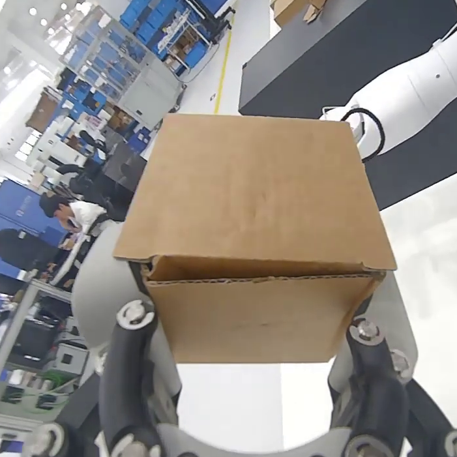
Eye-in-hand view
### what is distance of the dark counter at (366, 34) to the camera
I need it in cm. Number only.
92.9

### width of the carton? I need it in cm. Number only.
8.5

### Say the depth of the carton. I need it in cm. Number only.
9.9

### From the dark counter, how far is the carton at (255, 229)? I need it in cm. Number only.
111.7

